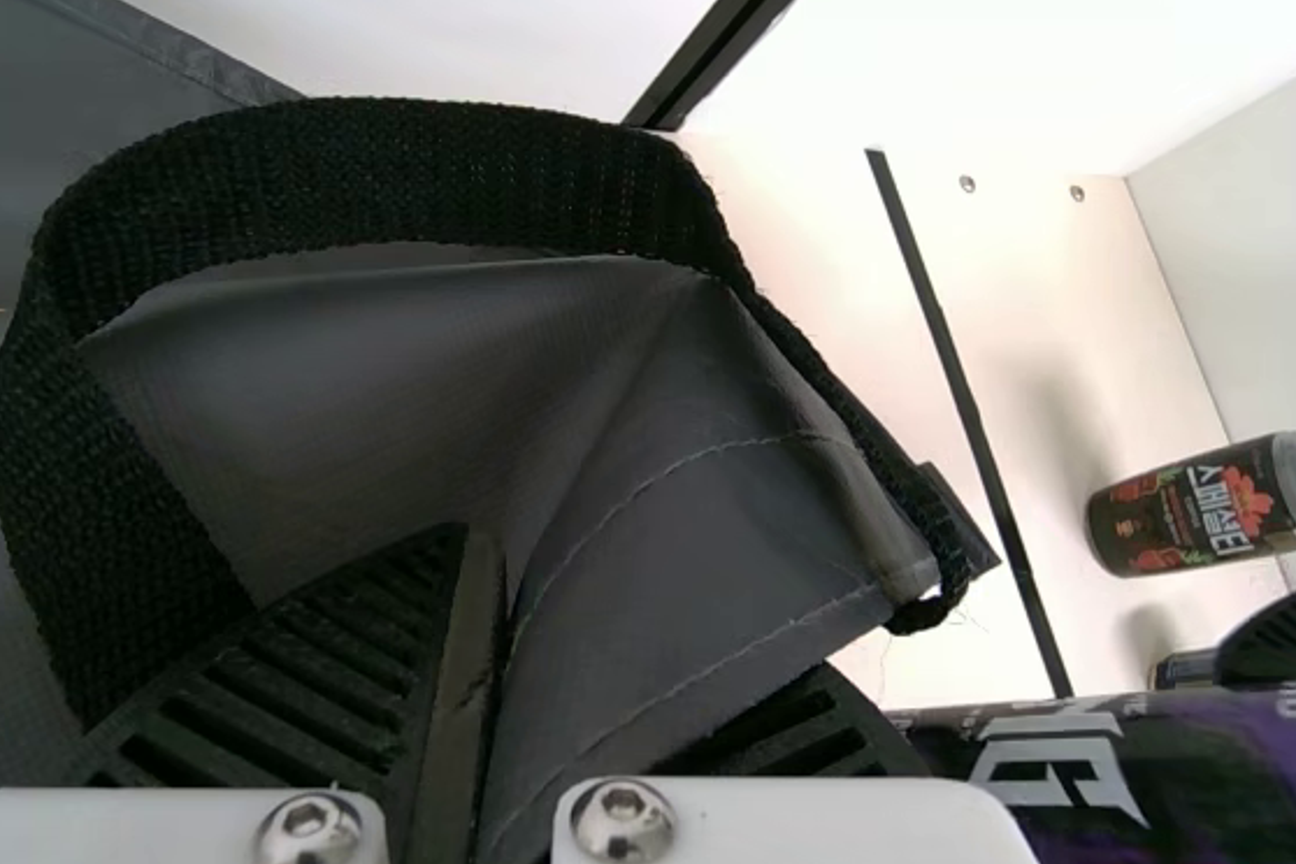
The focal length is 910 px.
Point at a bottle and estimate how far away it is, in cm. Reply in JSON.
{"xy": [1208, 509], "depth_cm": 52.2}
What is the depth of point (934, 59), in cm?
51.3
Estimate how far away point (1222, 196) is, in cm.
69.3
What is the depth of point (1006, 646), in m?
0.515
